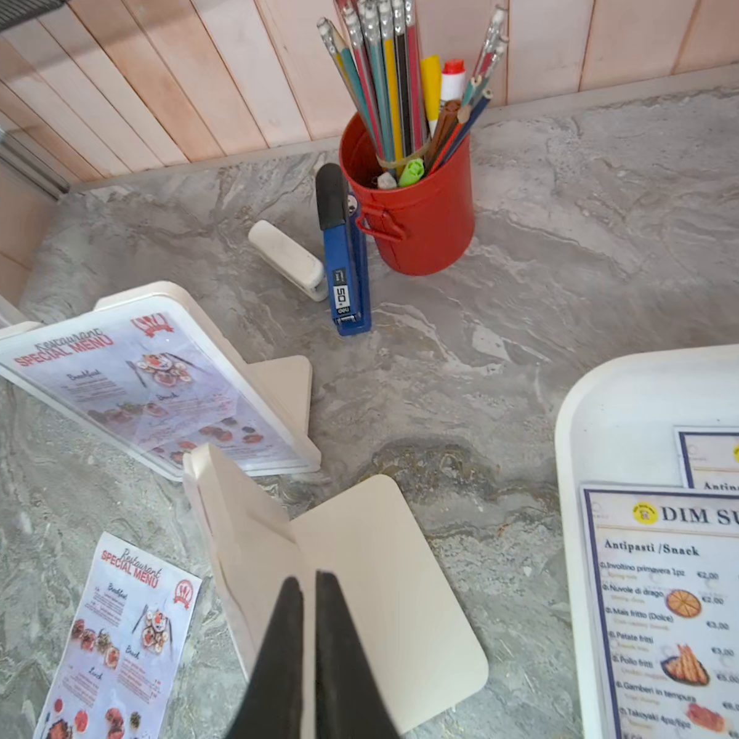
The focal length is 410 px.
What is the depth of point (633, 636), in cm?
26.1
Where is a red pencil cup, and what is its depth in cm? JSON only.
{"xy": [420, 219], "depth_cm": 32.1}
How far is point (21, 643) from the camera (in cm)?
45.5
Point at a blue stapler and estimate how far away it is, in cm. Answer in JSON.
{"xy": [346, 260], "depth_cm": 38.3}
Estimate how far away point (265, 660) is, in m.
0.069
